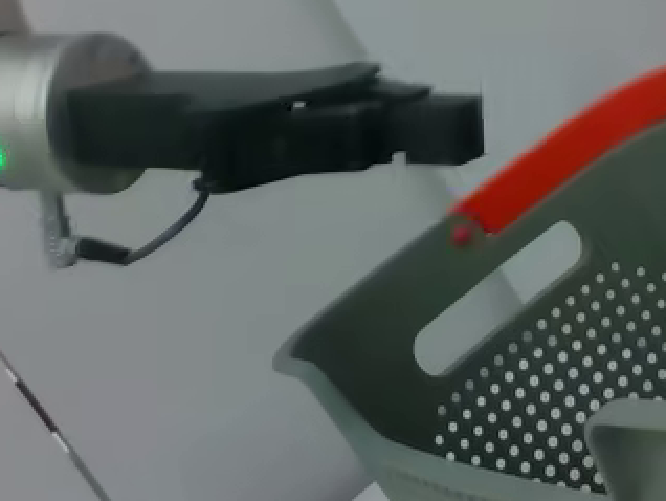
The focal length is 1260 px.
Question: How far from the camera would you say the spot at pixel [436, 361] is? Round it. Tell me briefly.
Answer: The camera is separated from the spot at pixel [436, 361] by 97cm.

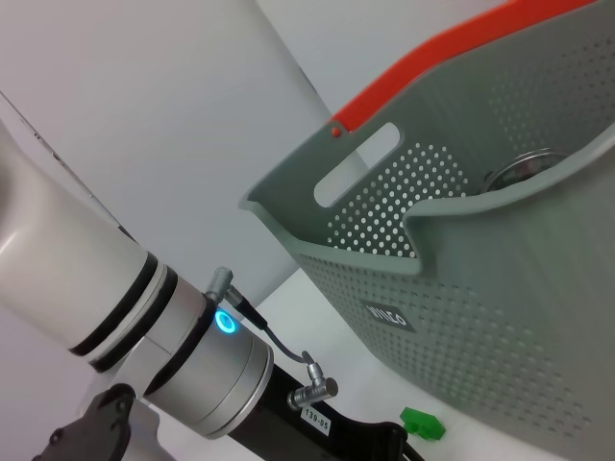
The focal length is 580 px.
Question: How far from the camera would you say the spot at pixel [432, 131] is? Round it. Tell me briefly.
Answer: The camera is separated from the spot at pixel [432, 131] by 57cm.

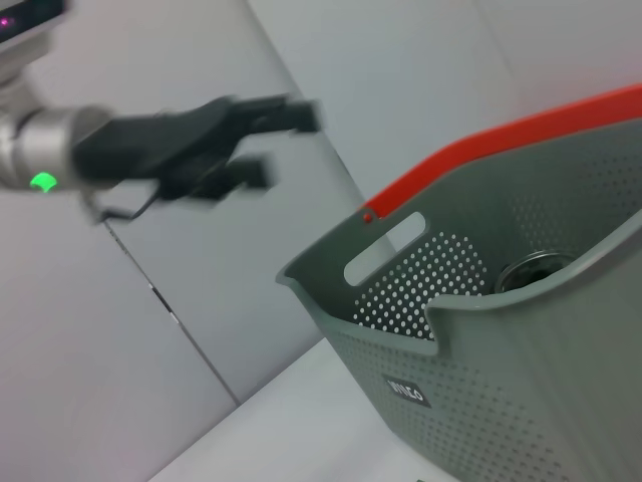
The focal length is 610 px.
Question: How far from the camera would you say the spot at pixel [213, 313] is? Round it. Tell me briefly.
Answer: The camera is separated from the spot at pixel [213, 313] by 85cm.

